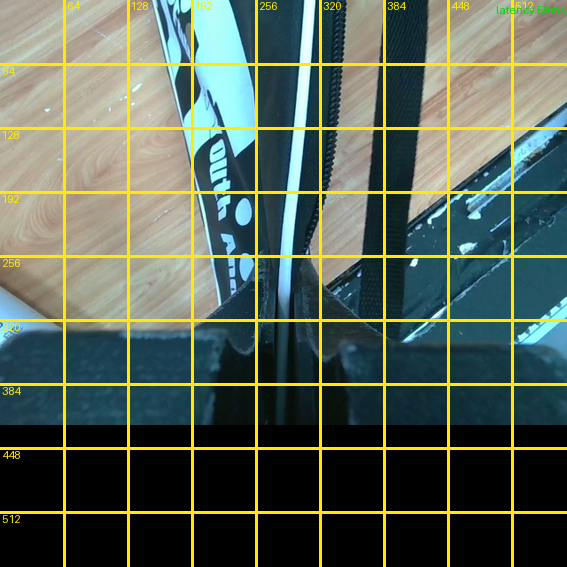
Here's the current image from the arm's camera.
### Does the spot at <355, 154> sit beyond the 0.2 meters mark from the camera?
Yes.

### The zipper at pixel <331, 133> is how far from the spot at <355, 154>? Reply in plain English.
0.201 meters or so.

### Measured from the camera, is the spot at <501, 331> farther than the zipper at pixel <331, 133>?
Yes.

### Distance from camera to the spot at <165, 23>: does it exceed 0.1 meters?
Yes.

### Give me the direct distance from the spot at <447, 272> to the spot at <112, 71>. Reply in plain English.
~0.306 meters

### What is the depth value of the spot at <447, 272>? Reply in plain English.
Estimated at 0.297 meters.

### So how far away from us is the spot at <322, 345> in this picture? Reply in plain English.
0.066 meters, roughly.

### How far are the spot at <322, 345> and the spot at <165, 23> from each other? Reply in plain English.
About 0.285 meters.

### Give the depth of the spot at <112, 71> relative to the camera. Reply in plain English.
Looks like 0.300 meters.

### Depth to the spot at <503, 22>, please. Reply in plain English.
Its depth is about 0.314 meters.

